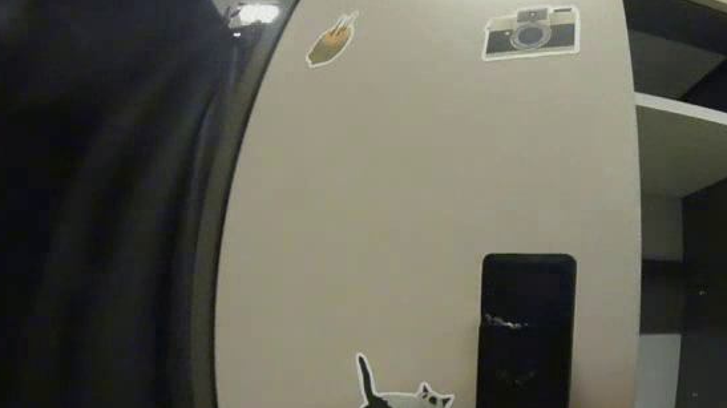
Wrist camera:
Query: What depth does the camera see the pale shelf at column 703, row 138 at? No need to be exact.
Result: Looks like 0.31 metres.
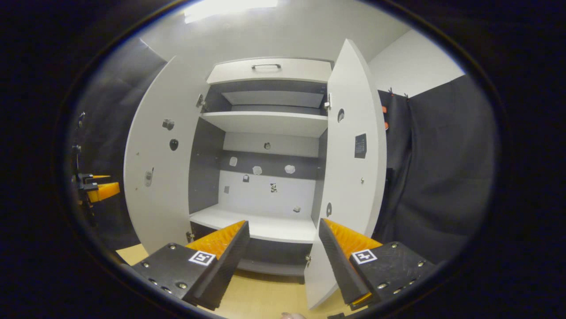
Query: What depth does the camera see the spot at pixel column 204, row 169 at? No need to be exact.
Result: Looks like 0.53 metres.
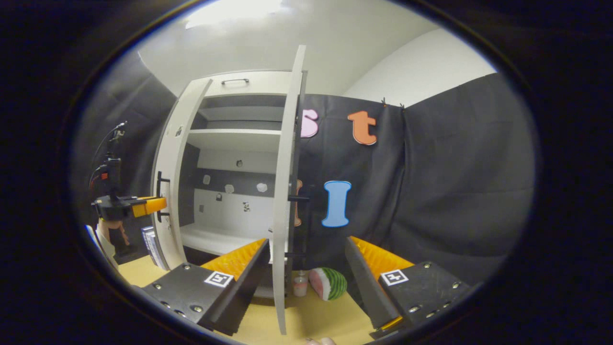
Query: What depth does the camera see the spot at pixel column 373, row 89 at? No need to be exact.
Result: Looks like 1.31 metres.
